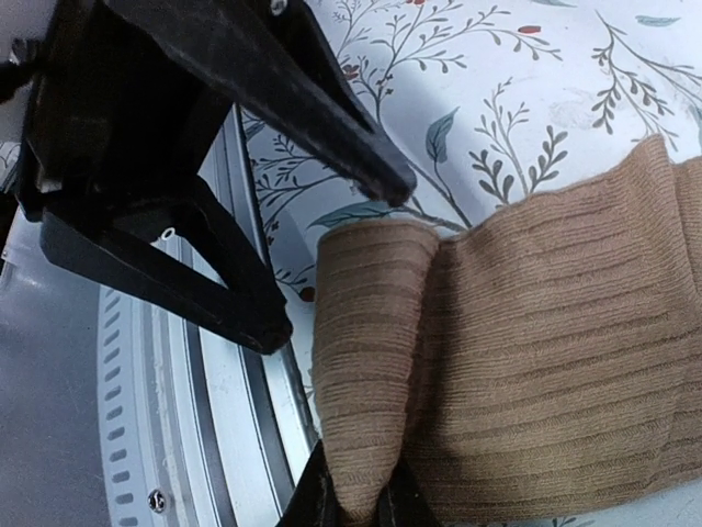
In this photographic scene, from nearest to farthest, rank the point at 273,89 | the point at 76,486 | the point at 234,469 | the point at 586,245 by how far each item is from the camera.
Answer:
the point at 273,89, the point at 586,245, the point at 234,469, the point at 76,486

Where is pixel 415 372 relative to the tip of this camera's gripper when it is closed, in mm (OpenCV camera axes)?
(16, -21, 7)

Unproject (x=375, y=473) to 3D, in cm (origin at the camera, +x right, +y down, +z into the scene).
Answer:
(0.5, 4.3, 6.8)

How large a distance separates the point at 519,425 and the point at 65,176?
13.6cm

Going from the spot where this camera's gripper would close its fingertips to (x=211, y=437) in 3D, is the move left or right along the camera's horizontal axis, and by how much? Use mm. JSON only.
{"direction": "left", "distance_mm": 55}

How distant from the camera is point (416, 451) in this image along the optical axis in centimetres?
9.1

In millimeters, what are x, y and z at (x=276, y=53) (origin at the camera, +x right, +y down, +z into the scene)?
(-14, -39, 62)

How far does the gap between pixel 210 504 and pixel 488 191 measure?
0.490 feet

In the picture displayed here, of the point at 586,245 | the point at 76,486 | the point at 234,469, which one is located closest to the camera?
the point at 586,245

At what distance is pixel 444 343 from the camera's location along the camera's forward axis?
0.332 feet

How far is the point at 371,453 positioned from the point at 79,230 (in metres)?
0.090

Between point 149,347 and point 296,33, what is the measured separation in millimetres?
148

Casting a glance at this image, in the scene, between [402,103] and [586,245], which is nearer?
[586,245]

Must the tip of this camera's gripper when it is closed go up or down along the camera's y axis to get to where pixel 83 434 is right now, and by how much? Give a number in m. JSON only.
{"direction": "down", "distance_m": 0.046}

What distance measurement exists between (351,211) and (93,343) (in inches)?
6.91

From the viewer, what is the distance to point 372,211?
13.5 cm

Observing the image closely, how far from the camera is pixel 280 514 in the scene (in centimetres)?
10.1

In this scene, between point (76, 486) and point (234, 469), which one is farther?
point (76, 486)

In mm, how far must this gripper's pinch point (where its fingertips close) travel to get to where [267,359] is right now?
51

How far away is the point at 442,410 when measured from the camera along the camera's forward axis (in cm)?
9.3

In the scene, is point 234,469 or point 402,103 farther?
point 402,103

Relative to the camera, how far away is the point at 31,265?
1.051 ft

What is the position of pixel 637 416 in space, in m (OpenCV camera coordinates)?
(0.071, 0.039, 0.069)

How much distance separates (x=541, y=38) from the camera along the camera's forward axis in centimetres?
13.4

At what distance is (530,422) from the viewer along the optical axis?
8.1 centimetres

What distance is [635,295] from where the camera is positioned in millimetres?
81

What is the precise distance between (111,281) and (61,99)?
0.161 ft
